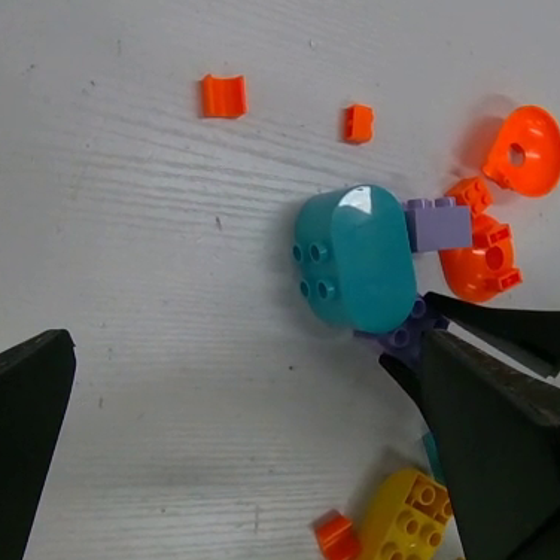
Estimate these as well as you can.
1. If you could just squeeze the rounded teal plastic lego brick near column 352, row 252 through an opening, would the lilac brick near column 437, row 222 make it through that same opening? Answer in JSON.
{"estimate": "yes"}
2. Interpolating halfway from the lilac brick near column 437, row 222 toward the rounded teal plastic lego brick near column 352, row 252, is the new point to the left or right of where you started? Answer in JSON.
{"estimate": "left"}
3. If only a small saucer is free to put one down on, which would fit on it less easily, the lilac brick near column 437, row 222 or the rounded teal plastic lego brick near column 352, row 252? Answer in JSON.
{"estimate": "the rounded teal plastic lego brick"}
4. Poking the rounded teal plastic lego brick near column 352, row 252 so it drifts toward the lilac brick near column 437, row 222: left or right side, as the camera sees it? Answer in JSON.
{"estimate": "left"}
